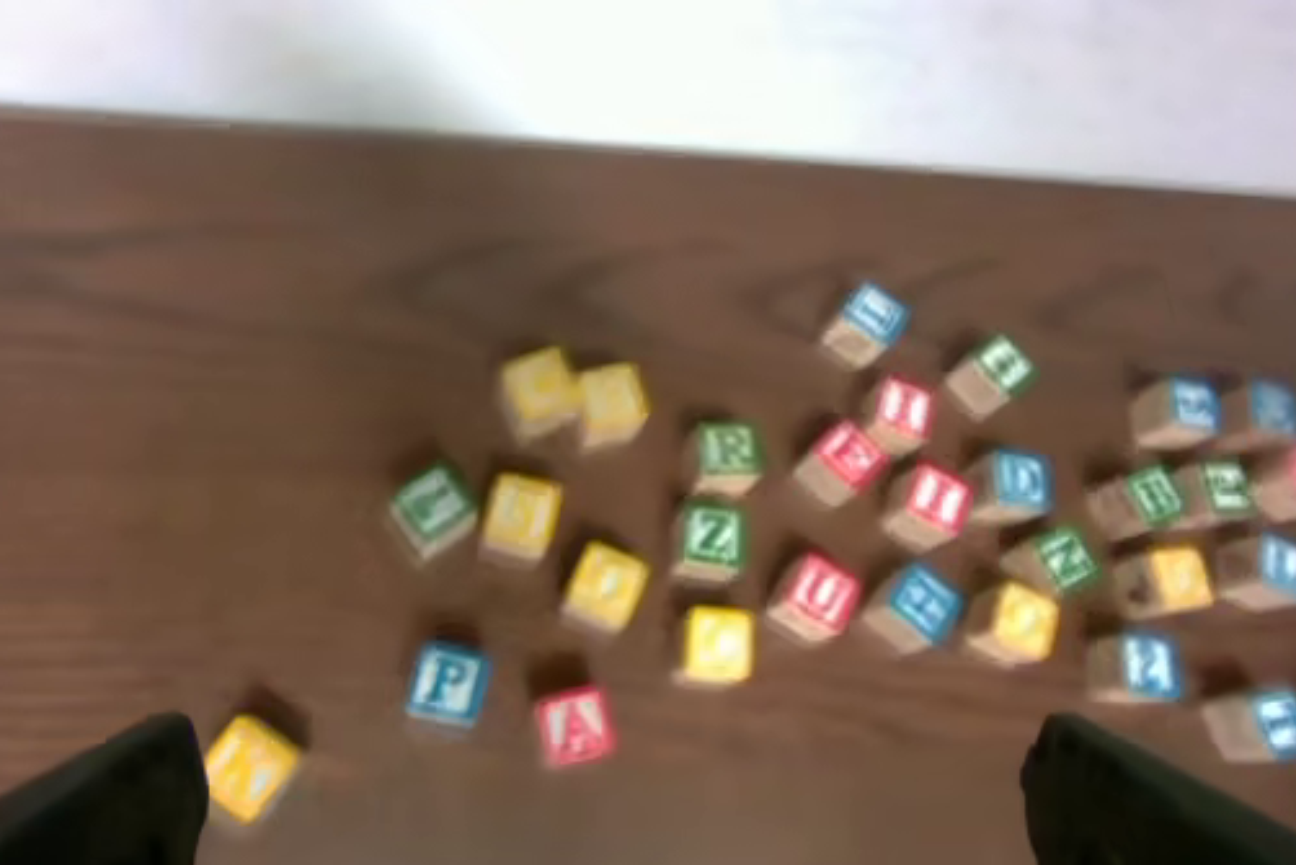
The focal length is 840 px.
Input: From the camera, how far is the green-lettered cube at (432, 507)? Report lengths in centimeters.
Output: Close to 38.5 cm.
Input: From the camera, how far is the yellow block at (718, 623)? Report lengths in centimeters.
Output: Close to 38.9 cm.
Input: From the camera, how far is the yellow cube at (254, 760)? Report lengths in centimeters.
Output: Close to 33.8 cm.
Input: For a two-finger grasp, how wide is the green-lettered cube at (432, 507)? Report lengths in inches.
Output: Looks like 1.4 in.
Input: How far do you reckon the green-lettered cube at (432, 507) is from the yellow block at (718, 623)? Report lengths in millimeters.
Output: ~142 mm
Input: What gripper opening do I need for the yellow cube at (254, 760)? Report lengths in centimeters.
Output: My estimate is 3.3 cm.
